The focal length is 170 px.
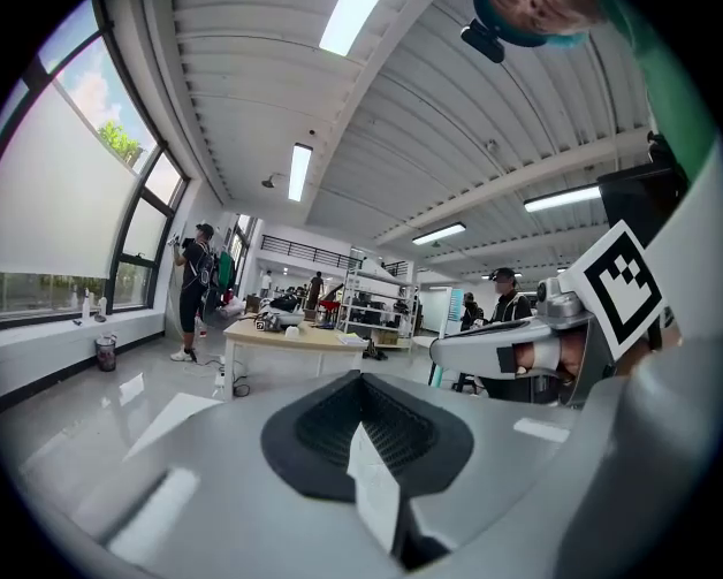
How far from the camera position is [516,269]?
3.749 m

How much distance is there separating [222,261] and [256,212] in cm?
130.6

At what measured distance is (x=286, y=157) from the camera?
1916 millimetres

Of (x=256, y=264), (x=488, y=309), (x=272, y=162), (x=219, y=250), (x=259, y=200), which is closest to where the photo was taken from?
(x=272, y=162)

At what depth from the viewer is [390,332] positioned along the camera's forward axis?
417.9cm

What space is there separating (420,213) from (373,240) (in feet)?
5.592

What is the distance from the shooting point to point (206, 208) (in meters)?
2.357

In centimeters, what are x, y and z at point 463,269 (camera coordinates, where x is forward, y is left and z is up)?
(468.3, -300.1, 57.5)

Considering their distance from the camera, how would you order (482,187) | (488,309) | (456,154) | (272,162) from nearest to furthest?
(456,154), (482,187), (272,162), (488,309)

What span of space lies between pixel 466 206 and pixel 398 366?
2.919 meters

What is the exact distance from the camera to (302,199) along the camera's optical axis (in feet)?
9.824

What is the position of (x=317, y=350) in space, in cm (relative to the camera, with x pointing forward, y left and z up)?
(110.5, 29.6, -41.1)

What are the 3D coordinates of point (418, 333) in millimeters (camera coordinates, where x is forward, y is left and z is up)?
(4958, -1701, -1306)

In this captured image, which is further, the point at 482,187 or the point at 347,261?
the point at 347,261

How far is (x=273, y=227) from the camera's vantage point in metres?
4.363

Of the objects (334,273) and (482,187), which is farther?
(334,273)

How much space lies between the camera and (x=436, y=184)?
2105 mm

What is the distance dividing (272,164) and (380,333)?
393.0 centimetres

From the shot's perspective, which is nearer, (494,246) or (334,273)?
(494,246)

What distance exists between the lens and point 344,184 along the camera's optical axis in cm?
246.7

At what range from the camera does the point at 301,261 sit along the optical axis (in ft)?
15.841

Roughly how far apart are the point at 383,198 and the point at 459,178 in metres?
1.228

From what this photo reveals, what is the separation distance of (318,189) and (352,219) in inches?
50.23
